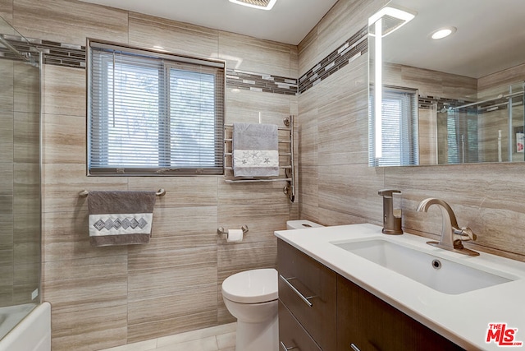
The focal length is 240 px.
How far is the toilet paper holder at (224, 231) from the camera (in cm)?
190.5
